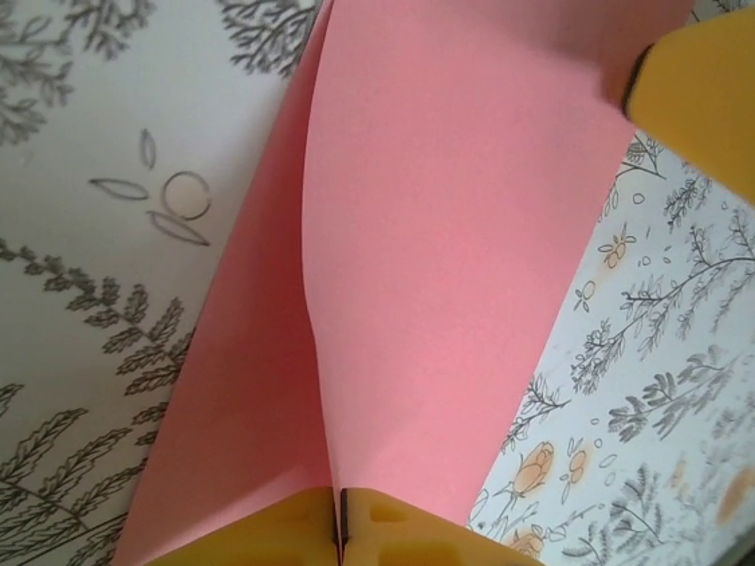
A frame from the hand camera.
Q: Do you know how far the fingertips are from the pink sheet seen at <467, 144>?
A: 7.7cm away.
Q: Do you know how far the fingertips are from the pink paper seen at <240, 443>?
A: 2.2cm away.
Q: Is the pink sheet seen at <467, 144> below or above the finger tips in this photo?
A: In the photo, the pink sheet seen at <467, 144> is above the finger tips.
